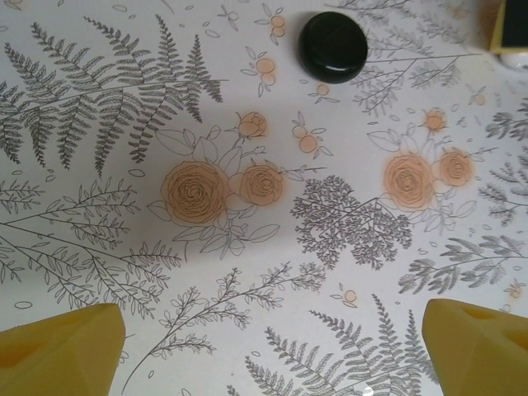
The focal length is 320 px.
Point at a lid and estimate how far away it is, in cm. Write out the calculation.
Pixel: (332, 41)
Edge pixels: (299, 47), (367, 47)
Size in the image = 367 - 299 = 68 px
Physical size ~ 4.8 cm
Depth = focal length * physical size / size in the image = 320 * 4.8 / 68 = 22.6 cm
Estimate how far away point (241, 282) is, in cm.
19.2
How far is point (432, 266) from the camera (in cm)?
22.0
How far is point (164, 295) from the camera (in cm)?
18.2
